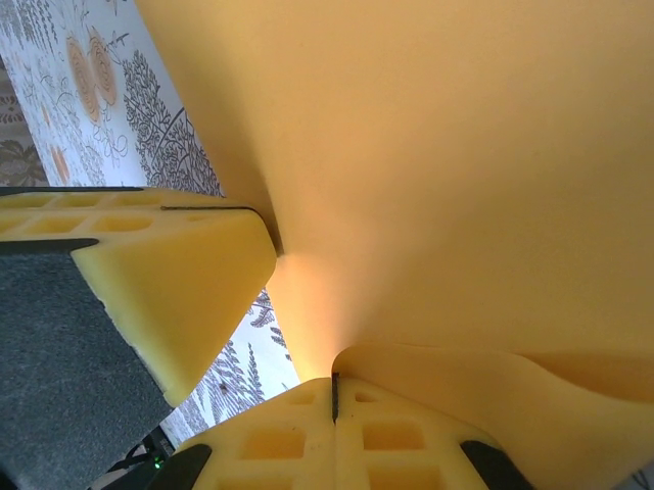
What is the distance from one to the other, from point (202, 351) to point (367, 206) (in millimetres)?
42

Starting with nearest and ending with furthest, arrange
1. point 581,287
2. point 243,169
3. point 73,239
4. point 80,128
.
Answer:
1. point 581,287
2. point 73,239
3. point 243,169
4. point 80,128

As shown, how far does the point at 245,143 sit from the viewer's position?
0.093 meters

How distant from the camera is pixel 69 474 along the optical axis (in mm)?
74

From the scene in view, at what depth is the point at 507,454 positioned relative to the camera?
62 mm

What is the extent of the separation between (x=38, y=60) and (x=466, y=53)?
0.324 meters

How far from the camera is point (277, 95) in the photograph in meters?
0.078

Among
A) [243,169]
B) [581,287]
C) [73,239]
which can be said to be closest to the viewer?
[581,287]

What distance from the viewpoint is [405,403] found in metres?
0.075

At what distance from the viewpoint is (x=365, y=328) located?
3.18 inches

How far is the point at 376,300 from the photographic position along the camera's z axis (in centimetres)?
7.5

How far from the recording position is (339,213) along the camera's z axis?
0.246 feet

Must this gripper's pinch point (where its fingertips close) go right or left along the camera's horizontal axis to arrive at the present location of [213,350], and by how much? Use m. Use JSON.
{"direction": "left", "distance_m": 0.024}

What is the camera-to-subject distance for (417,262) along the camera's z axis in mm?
64

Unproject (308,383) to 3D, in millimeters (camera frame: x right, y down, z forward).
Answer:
(-5, 30, 86)

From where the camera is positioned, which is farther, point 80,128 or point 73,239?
point 80,128

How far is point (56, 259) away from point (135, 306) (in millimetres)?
14

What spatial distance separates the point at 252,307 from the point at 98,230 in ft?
0.183

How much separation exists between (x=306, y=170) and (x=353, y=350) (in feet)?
0.128

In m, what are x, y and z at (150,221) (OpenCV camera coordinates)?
(-0.036, -0.005, 0.080)

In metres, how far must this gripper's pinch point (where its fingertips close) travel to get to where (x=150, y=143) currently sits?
0.112

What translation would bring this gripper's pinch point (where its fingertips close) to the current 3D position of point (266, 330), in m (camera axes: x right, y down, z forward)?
(-0.020, -0.010, 0.027)

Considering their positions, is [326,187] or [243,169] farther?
[243,169]

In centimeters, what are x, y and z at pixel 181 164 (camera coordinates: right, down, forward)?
(-4.8, -2.6, 12.9)

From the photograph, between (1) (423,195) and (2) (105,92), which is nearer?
(1) (423,195)

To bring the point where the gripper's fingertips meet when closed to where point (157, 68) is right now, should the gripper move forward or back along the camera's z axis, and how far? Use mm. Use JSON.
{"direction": "forward", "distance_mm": 25}

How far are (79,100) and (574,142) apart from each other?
0.244 meters
